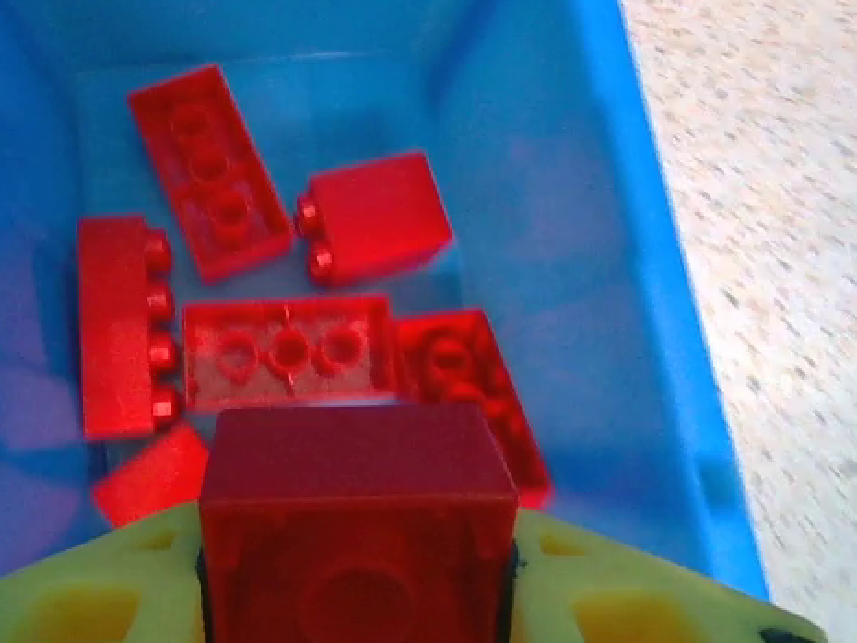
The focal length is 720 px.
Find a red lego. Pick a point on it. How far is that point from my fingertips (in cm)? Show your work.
Where the fingertips would meet: at (357, 548), depth ≈ 9.3 cm
Red lego: at (358, 562), depth ≈ 7.1 cm
Forward = object depth − fingertip depth = 7.1 − 9.3 = -2.2 cm
Right of the fingertips ≈ 0.0 cm
Down from the fingertips ≈ -0.7 cm
Distance = √(forward² + right² + down²) = √((-2.2)² + 0.0² + (-0.7)²) = 2.3 cm
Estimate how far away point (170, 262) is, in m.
0.228
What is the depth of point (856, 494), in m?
0.261
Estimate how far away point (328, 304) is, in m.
0.225
